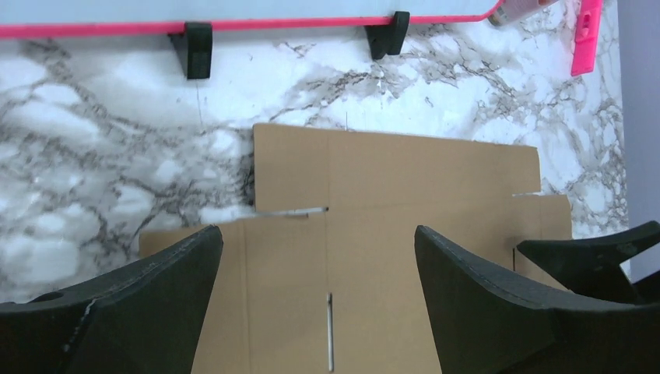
How far is pixel (x=229, y=298) from me, looking through this camera? In mm, please. Just the number. Answer: 209
What's the z-distance of pixel (x=144, y=171) from the camera? In mm, please. Just the number. Answer: 185
How far is pixel (x=425, y=323) from where the picture was taken? In mm, please. Just the number. Answer: 305
depth from camera for pixel (x=615, y=238)
In mm, please. Just the number. Answer: 324
Distance of pixel (x=229, y=298) relative to pixel (x=376, y=230)? In mm, please. Just the number. Answer: 125
Determine whether pixel (x=575, y=37) is positioned farther from the camera than pixel (x=376, y=230). Reply YES or NO. Answer: YES
For this image, determine the depth of pixel (x=46, y=229). In mm, please. Just the number. Answer: 162
